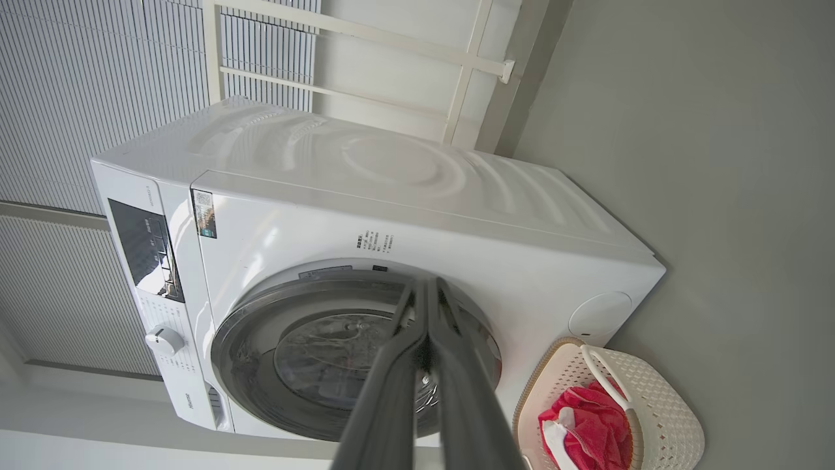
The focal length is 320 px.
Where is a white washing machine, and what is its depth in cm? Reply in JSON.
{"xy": [285, 209], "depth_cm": 39.6}
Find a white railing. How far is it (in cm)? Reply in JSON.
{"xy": [462, 57], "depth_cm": 104.6}
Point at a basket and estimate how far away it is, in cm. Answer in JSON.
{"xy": [668, 436], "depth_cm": 37.5}
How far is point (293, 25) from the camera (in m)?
1.045
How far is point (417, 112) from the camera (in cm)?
116.6
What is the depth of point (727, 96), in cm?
42.3
